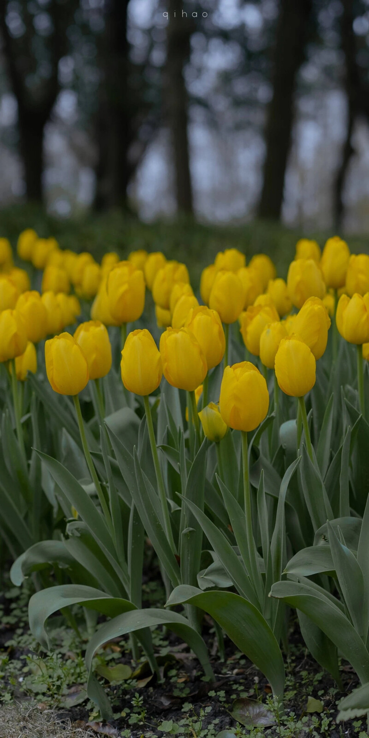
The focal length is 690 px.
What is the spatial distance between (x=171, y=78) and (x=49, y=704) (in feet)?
29.1

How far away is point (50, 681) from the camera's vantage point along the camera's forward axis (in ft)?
6.14

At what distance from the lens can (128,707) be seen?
1804mm

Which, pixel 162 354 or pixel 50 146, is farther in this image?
pixel 50 146

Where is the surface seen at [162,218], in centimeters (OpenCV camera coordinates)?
(-27, -186, 857)

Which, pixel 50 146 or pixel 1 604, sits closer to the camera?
pixel 1 604

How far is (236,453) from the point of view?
189 centimetres

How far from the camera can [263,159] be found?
411 inches

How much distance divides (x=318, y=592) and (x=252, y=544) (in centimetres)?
18

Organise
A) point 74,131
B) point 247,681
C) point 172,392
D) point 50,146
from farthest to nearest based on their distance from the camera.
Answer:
point 50,146
point 74,131
point 172,392
point 247,681

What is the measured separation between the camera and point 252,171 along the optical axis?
178 feet

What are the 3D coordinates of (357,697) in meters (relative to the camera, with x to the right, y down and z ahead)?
(0.32, 0.61, 1.28)

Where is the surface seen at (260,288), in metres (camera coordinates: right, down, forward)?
(0.27, -0.29, 2.48)

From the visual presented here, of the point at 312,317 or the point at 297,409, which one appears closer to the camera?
the point at 312,317

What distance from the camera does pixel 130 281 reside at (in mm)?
2016

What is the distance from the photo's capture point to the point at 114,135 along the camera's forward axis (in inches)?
484

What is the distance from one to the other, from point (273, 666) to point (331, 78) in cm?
1831

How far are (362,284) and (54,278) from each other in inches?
51.2

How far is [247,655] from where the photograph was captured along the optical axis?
1656 millimetres

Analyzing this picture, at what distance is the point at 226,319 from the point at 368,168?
53.1 meters

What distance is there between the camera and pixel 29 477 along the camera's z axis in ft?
6.97

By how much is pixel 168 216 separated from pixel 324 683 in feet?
26.9

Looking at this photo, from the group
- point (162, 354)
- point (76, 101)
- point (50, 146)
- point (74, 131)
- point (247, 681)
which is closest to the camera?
point (162, 354)
